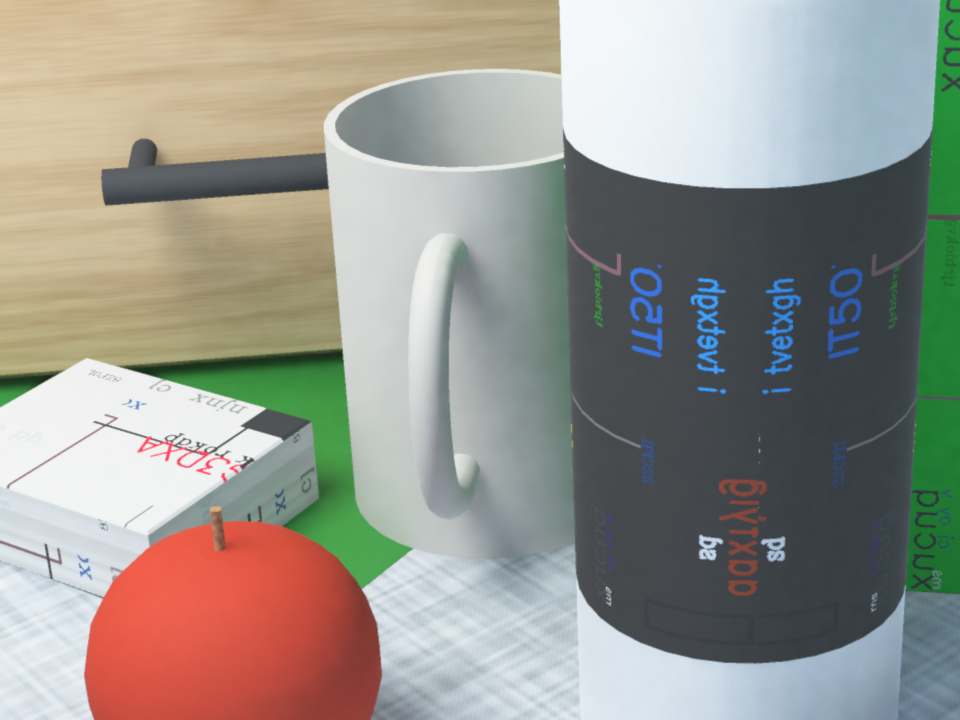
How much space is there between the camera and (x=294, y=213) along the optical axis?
62.8 centimetres

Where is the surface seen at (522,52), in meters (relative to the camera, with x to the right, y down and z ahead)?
(0.013, -0.095, 0.611)

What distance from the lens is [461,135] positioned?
0.570 m

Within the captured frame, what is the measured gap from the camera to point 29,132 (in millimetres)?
609

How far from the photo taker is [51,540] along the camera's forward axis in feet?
1.758

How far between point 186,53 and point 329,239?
0.247ft

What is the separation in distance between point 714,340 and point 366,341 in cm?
15.8

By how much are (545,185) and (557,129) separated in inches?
2.65

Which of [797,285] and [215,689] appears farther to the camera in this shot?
[215,689]

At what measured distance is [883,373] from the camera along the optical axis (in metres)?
0.406

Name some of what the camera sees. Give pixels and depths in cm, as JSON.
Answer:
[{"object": "box", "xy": [137, 469], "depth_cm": 54.2}]

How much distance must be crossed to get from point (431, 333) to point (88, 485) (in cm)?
11.7

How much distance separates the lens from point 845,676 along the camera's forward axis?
0.434m

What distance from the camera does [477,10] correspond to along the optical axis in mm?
603

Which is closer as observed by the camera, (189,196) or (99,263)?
(189,196)

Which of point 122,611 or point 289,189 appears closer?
point 122,611

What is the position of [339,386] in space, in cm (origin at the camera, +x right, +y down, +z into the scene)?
(-4.6, 0.9, 64.1)

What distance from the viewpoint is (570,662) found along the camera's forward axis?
49.8 centimetres
